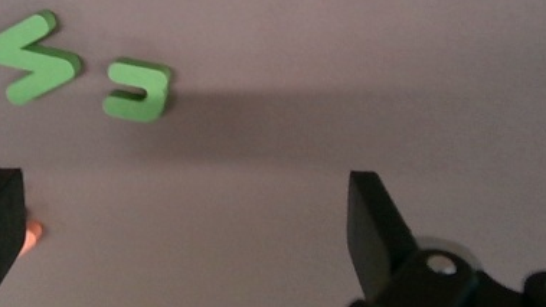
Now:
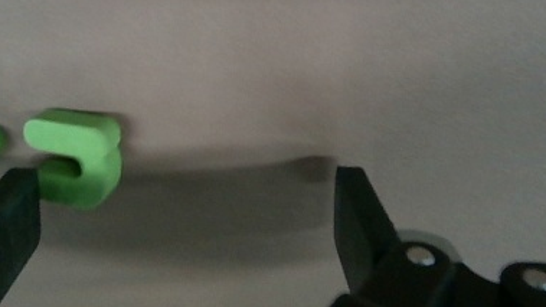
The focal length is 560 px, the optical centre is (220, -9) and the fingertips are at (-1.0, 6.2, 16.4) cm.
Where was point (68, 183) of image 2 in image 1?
[134, 105]
